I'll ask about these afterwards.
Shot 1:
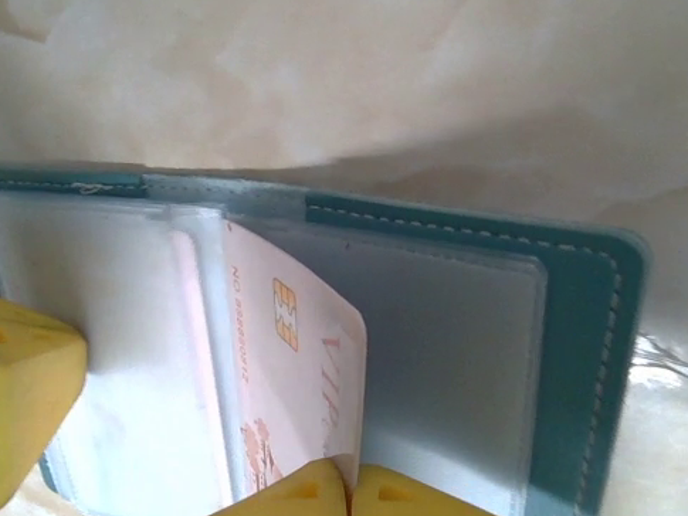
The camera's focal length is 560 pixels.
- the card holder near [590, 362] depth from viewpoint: 10.1 cm.
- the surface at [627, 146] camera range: 8.8 cm.
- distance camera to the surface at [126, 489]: 15.9 cm.
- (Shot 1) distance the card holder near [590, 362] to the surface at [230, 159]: 8.0 cm.
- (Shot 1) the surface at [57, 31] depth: 12.1 cm.
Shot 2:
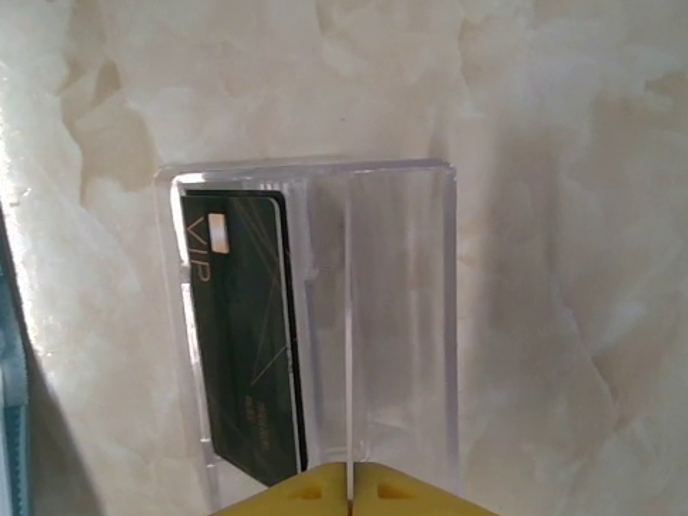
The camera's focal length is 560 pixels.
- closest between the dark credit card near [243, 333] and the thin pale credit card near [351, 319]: The dark credit card.
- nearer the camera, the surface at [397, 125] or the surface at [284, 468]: The surface at [284, 468].
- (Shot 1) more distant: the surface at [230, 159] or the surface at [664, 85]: The surface at [230, 159].
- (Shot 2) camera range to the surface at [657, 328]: 19.8 cm.
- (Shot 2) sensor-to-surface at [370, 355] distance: 19.4 cm.
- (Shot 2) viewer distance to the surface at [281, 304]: 14.1 cm.
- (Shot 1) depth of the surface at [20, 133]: 13.4 cm.
